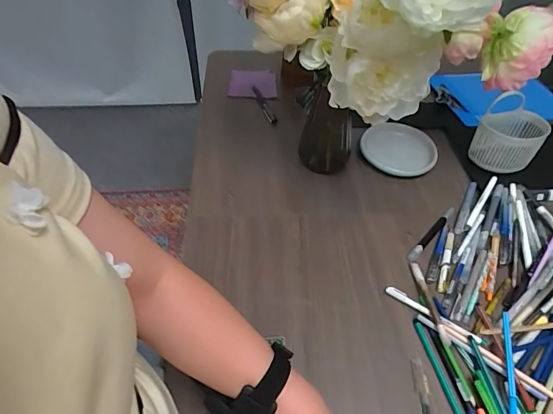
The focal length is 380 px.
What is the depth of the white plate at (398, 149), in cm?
79.8
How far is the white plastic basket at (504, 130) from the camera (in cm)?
76.5
